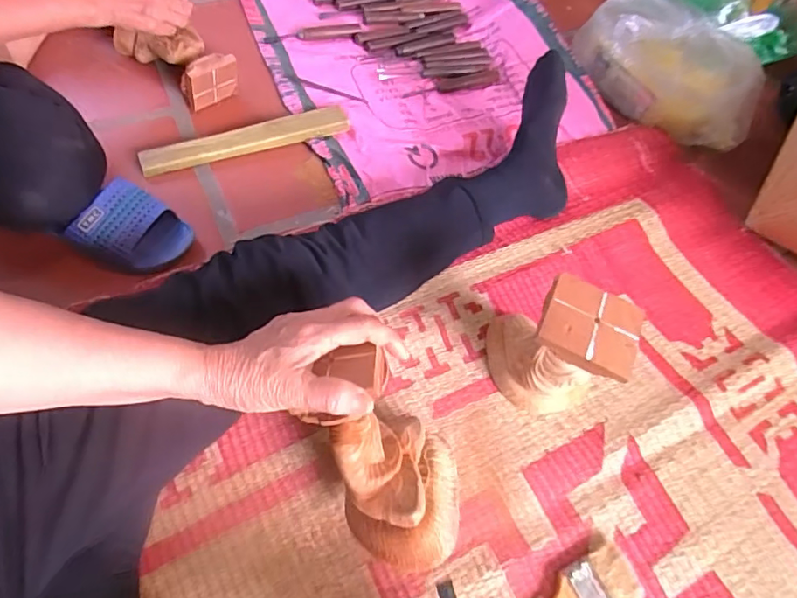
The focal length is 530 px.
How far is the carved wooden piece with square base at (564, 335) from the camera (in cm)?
52.1
